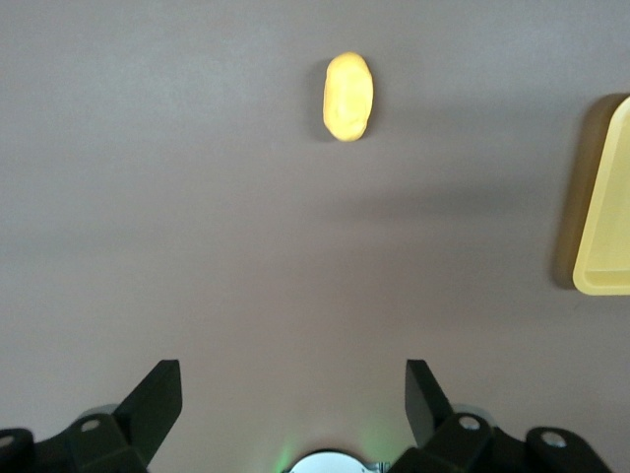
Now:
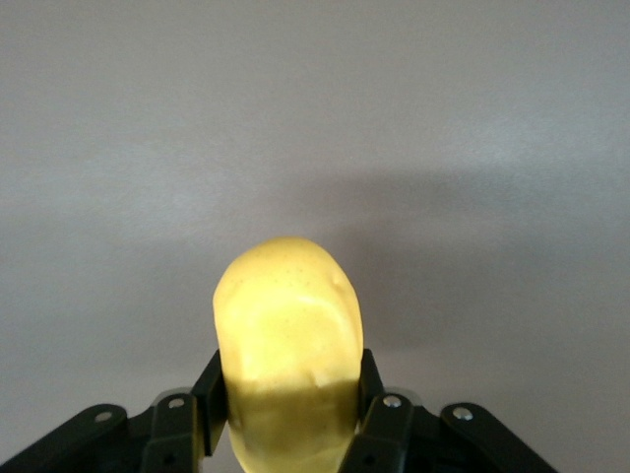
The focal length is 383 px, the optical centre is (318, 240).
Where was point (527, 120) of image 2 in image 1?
out of view
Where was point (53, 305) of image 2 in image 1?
[203, 105]
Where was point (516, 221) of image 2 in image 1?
[470, 51]
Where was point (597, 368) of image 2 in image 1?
[513, 145]
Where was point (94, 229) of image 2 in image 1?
[225, 57]
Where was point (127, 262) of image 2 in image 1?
[243, 78]
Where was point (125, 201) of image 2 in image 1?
[242, 40]
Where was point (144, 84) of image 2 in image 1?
out of view
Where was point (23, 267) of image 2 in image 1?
[185, 82]
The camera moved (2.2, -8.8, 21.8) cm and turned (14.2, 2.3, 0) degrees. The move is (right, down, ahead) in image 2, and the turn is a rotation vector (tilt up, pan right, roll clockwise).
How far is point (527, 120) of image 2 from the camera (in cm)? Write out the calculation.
Match in image 1: out of view, so can't triangulate
Depth ≈ 24.7 cm
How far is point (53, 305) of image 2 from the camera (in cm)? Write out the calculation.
Match in image 1: (203, 105)
Lens distortion: small
Corrected for the turn = (203, 105) rotated by (-14.2, -2.3, 0) degrees = (193, 204)
Shift in x = 193 - 53 = 140 px
Pixels from centre = 193 - 318 = -125 px
Depth = (focal length · move right - pixels from centre · move ahead) / shift = (383 · 2.2 - (-125) · 21.8) / 140 = (842.6 - (-2725)) / 140 = 3567.6 / 140 = 25.5 cm
